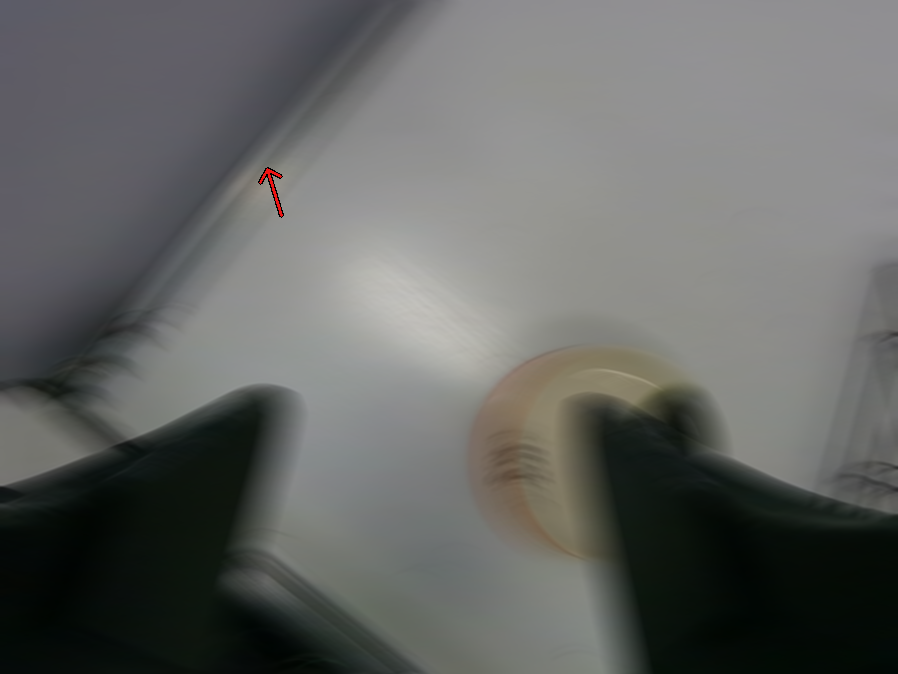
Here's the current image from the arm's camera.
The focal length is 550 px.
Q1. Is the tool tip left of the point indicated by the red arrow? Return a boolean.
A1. False

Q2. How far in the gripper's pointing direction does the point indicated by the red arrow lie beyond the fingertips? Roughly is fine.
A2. Approximately 29 centimetres.

